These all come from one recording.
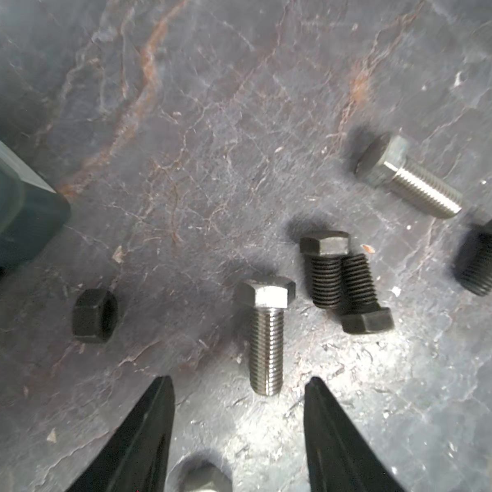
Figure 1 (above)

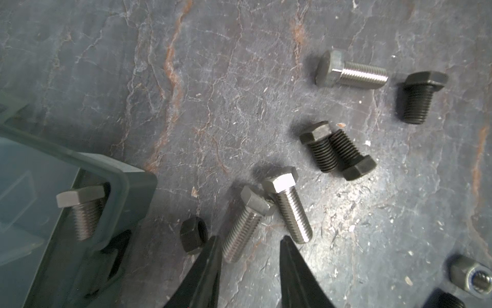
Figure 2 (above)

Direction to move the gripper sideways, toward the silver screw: left.
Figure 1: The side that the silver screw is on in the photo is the right.
